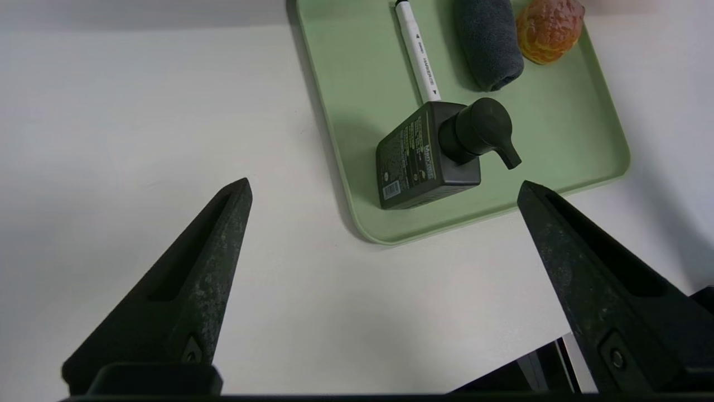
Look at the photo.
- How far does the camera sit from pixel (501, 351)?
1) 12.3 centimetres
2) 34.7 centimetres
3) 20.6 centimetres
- 2
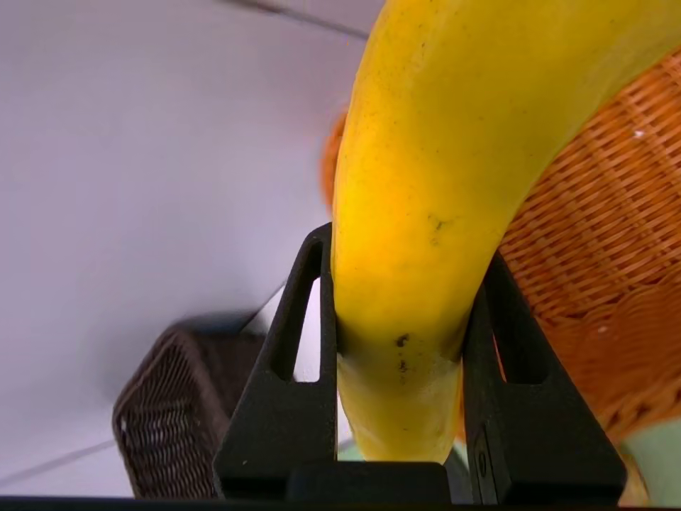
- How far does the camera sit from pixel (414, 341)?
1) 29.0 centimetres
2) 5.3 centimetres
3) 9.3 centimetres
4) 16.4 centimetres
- 3
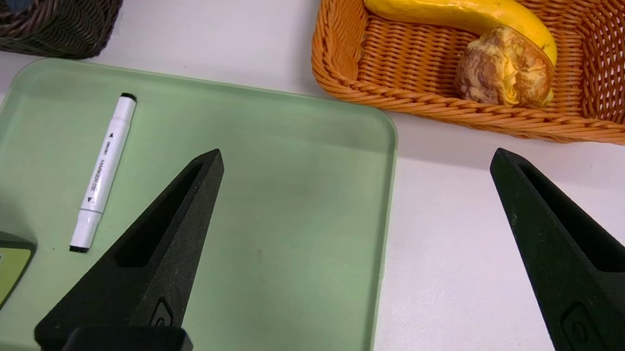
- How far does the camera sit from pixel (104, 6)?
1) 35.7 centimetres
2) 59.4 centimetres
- 1
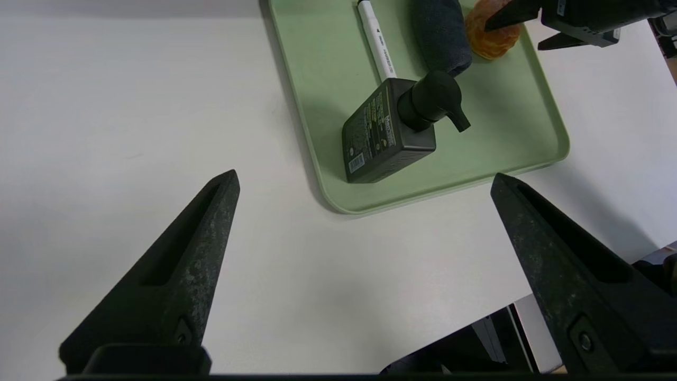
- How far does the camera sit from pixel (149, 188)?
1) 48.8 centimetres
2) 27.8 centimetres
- 2
